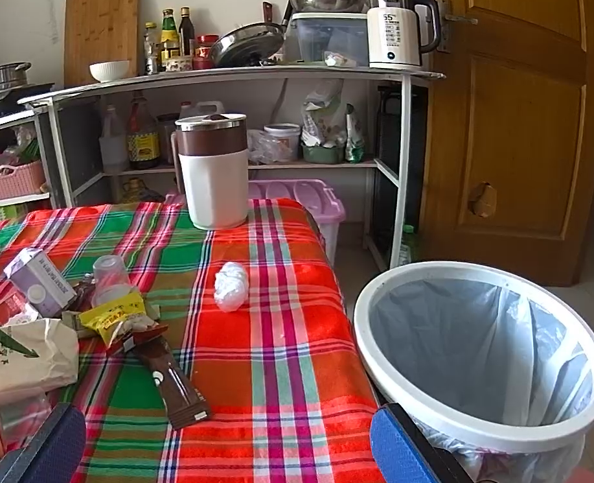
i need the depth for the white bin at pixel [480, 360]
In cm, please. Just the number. 39.8
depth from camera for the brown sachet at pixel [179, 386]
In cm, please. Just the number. 22.8
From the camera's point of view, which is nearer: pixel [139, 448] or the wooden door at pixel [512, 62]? pixel [139, 448]
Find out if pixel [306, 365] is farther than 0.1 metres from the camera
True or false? true
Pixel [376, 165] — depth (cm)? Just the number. 135.8
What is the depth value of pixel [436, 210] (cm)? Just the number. 129.3
